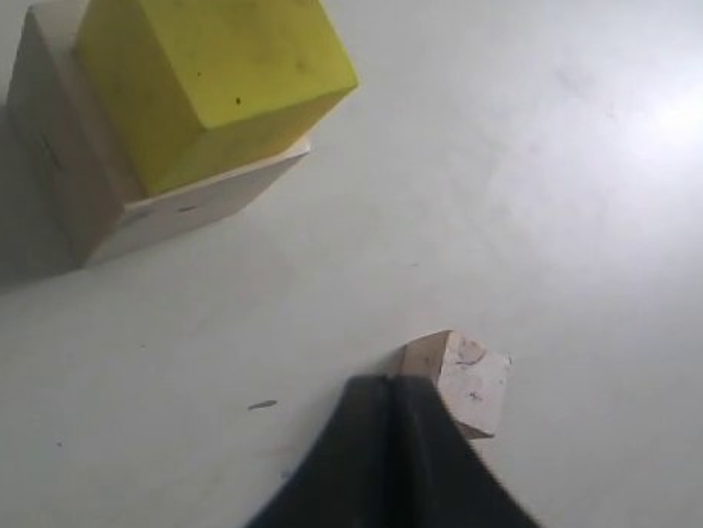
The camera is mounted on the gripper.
Euclidean distance point <402, 297> to point <442, 3> (cm): 20.2
Euclidean distance point <221, 280> to point <40, 57> (cm): 12.7
Euclidean distance point <591, 81> to point <314, 15> (cm): 33.9
